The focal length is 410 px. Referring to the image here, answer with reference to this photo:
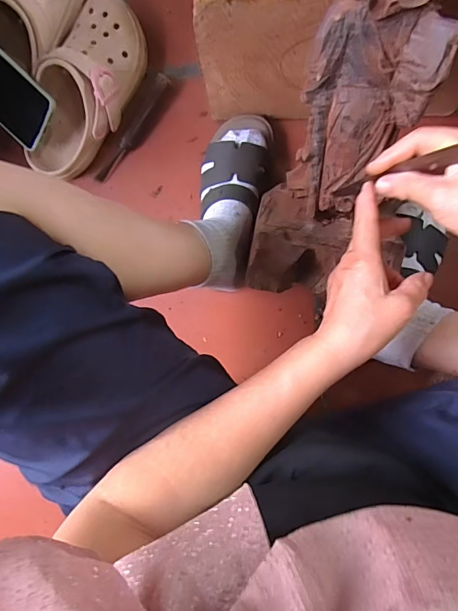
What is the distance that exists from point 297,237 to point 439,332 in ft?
0.615

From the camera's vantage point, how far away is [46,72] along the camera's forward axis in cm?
53.1

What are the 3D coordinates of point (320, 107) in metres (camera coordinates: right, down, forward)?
(0.085, -0.183, 0.379)

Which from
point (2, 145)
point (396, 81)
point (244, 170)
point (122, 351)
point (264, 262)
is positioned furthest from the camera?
point (2, 145)

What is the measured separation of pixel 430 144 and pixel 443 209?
5.0cm

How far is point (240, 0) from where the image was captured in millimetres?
353

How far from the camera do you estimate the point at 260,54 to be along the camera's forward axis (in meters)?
0.427

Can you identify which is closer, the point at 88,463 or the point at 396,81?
the point at 88,463

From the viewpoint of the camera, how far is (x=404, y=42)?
1.065 ft

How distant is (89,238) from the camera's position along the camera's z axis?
29.6cm

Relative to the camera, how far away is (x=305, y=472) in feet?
1.014

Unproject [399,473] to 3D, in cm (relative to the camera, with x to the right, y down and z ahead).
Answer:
(13.4, 13.2, 32.1)

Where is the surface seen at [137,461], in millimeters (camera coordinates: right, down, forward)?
(-66, 112, 293)

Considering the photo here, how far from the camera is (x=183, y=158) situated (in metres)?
0.588

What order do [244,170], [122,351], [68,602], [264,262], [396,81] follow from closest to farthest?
1. [68,602]
2. [122,351]
3. [396,81]
4. [264,262]
5. [244,170]

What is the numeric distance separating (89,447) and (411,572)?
21.6 cm

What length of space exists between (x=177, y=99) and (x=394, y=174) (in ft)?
1.222

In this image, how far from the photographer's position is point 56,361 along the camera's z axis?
255 millimetres

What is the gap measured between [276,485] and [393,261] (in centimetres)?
26.6

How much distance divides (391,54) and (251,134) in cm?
22.5

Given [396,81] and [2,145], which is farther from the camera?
[2,145]

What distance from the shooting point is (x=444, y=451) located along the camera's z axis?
0.364 meters

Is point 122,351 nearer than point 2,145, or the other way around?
point 122,351
